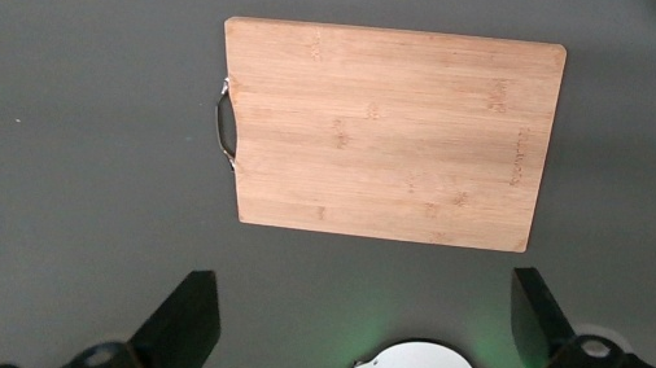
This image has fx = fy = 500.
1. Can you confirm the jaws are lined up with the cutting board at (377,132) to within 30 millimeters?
Yes
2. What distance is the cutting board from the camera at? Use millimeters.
520 millimeters
